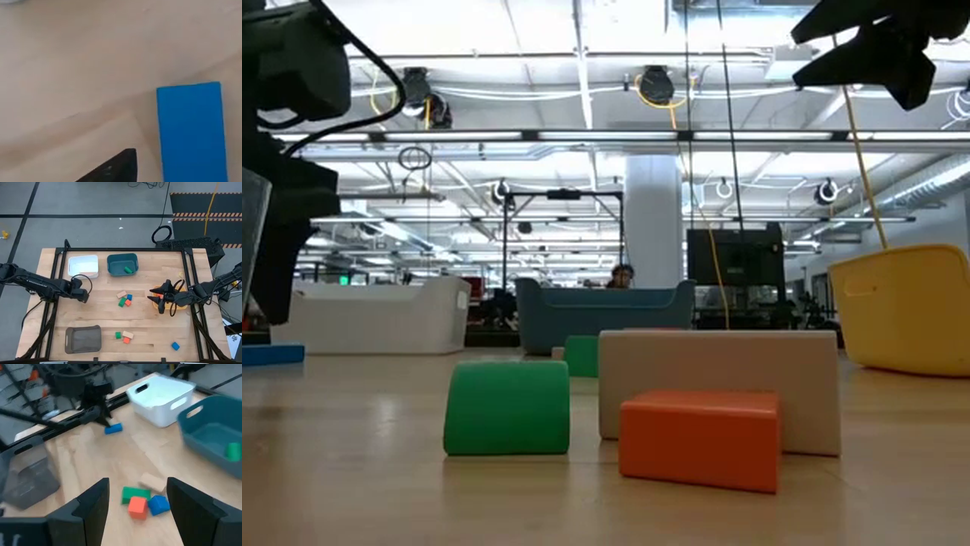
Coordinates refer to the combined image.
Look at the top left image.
The blue brick at (x=191, y=147) or the surface at (x=102, y=8): which one is nearer the camera? Tell me briefly.
=> Going with the blue brick at (x=191, y=147).
The surface at (x=175, y=155) or the surface at (x=69, y=72): which one is nearer the camera? Tell me briefly.
=> Going with the surface at (x=175, y=155).
The surface at (x=132, y=153) or the surface at (x=227, y=30): which one is nearer the camera? Tell me briefly.
=> Going with the surface at (x=132, y=153).
